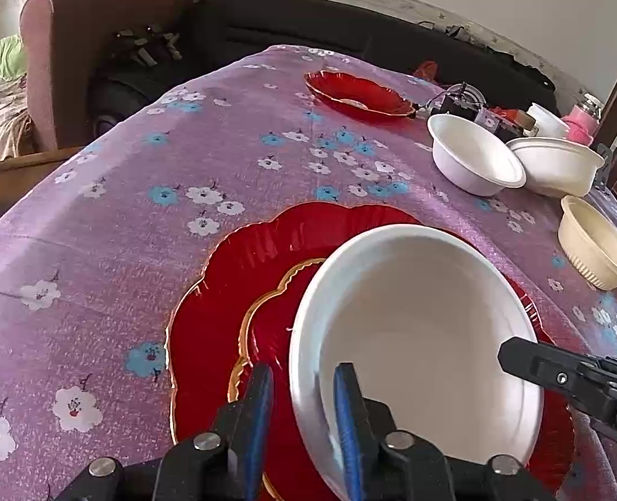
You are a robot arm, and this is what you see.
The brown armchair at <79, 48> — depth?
887 mm
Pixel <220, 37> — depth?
1385 mm
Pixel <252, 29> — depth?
1370 mm
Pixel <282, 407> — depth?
132 mm
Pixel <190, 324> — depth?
128 mm
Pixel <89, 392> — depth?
125 mm
